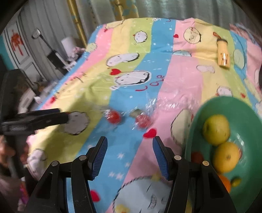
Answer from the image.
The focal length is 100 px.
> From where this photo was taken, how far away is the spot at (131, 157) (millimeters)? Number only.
168
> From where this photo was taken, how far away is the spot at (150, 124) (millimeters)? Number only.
196
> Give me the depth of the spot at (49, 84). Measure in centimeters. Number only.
173
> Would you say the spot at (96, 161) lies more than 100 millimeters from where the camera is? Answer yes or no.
no
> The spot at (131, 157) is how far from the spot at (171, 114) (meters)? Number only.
0.11
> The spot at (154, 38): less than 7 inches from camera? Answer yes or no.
no
